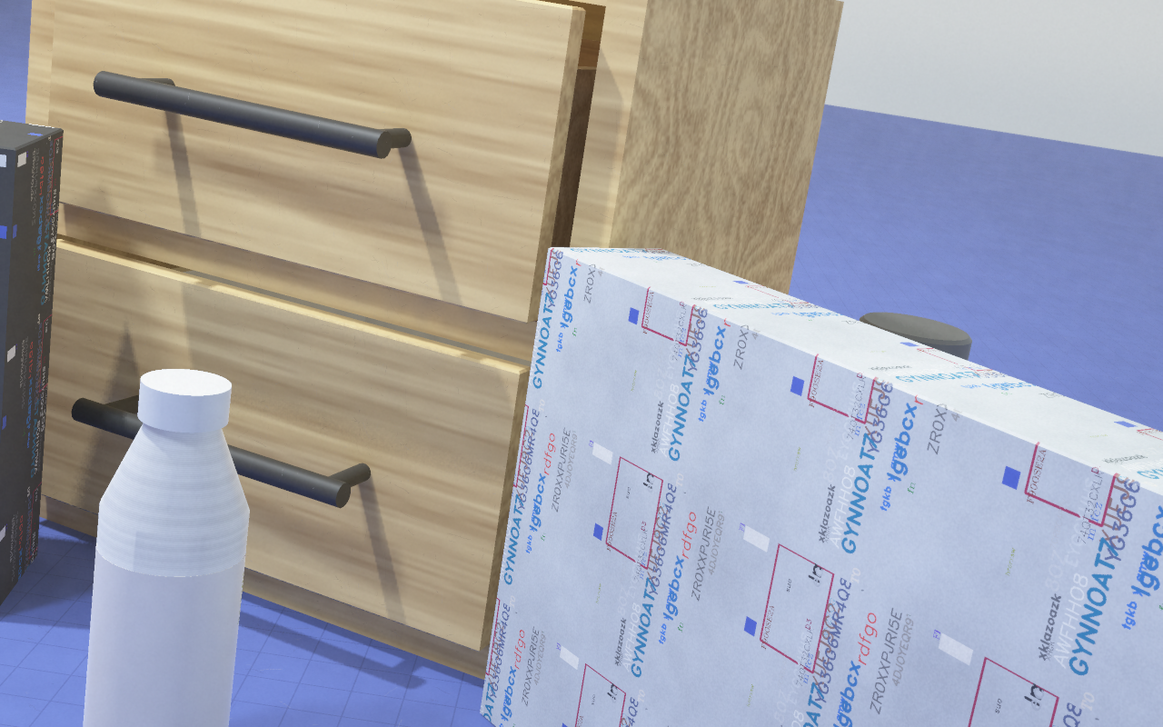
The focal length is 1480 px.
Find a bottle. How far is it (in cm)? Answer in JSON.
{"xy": [169, 564], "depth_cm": 49.3}
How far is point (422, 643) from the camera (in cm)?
66.0
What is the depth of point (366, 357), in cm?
63.2
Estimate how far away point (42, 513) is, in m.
0.74
